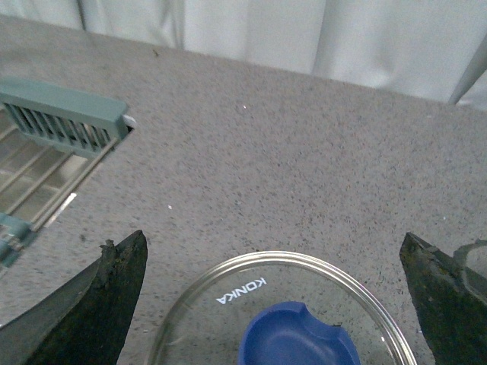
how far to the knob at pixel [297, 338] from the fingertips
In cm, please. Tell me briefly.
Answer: Approximately 7.4 centimetres.
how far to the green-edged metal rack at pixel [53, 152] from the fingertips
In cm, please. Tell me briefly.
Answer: Approximately 39.5 centimetres.
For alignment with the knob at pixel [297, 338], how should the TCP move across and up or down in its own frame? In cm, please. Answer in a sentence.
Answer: Move the gripper 1.6 centimetres right and 7.1 centimetres down.
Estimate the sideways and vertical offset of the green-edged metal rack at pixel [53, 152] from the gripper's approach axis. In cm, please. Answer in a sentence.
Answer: Move 25.7 centimetres left and 9.1 centimetres down.
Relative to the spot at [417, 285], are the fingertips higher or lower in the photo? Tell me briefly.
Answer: In the photo, the fingertips appear higher than the spot at [417, 285].
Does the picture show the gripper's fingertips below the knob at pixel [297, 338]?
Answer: No.
